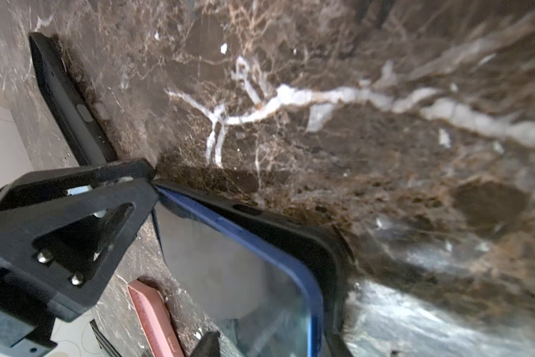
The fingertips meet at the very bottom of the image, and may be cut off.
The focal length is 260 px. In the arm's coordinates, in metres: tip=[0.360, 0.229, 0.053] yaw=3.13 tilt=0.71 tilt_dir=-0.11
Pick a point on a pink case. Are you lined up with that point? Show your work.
Pink case: at (158, 313)
Spot straight below the gripper: (304, 304)
Gap right in the image ≈ -0.166 m
Gap up in the image ≈ -0.118 m
Image right, in the arm's axes = (cos(yaw), sin(yaw)) = (cos(3.13), sin(3.13)) = (-1.000, 0.012)
Image up, in the arm's axes = (-sin(yaw), cos(yaw)) = (-0.012, -1.000)
Move = gap right * image right + gap up * image up = -0.166 * (-1.000, 0.012) + (-0.118) * (-0.012, -1.000) = (0.167, 0.116) m
New position = tip + move = (0.360, 0.229) + (0.167, 0.116) = (0.527, 0.345) m
Distance to move = sqrt(0.167^2 + 0.116^2) = 0.203 m
Lined up (within 0.02 m)? 0.203 >= 0.02, so no
